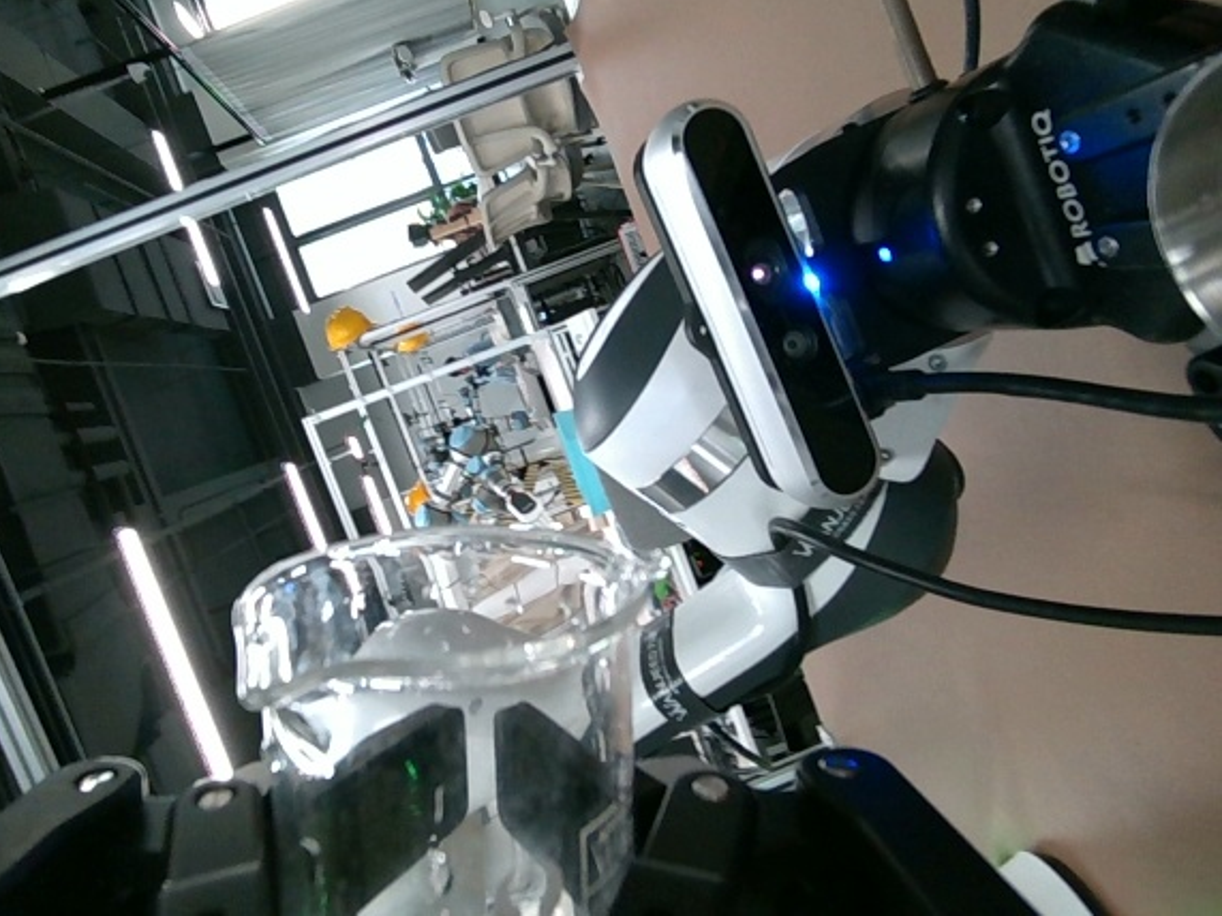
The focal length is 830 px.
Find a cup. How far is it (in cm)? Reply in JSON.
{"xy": [435, 675], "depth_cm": 10.4}
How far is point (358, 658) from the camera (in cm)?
11.1
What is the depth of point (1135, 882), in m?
0.57
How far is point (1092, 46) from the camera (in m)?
0.17
